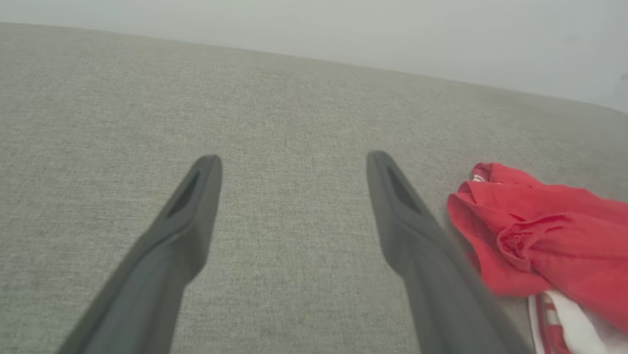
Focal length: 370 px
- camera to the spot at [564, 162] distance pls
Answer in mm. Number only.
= 377
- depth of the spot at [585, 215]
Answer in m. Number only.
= 0.221
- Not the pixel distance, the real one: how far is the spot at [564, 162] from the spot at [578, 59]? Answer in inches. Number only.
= 20.6
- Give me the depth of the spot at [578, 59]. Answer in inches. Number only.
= 29.1
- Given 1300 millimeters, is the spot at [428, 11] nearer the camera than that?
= yep
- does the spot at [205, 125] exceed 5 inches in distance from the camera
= yep
